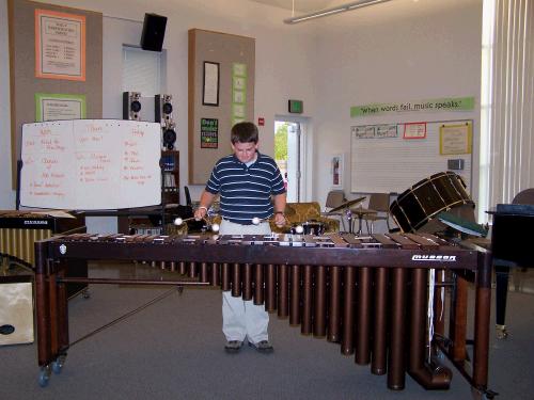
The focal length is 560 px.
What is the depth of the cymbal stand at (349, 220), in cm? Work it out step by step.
Edges: (348, 208), (352, 233)
Real span ≈ 33.3 cm
Apparent span = √((352 - 348)² + (233 - 208)²) = 25 px
Depth = focal length · real span / apparent span = 560 · 33.3 / 25 = 745.9 cm
